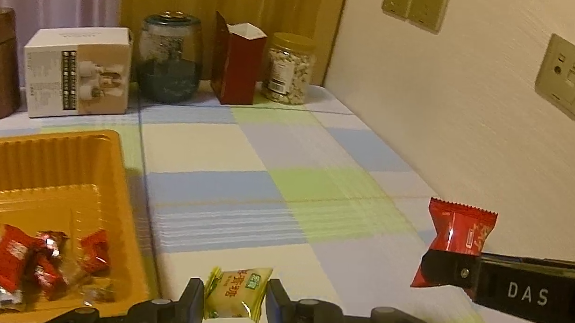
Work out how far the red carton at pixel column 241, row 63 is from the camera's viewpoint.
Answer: Roughly 61.1 centimetres.
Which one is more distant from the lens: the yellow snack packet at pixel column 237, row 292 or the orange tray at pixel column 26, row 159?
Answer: The orange tray.
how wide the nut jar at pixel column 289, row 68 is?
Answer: Roughly 8.5 centimetres.
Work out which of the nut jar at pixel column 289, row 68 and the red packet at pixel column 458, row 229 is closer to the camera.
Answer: The red packet.
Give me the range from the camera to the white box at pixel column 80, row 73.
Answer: Roughly 51.0 centimetres.
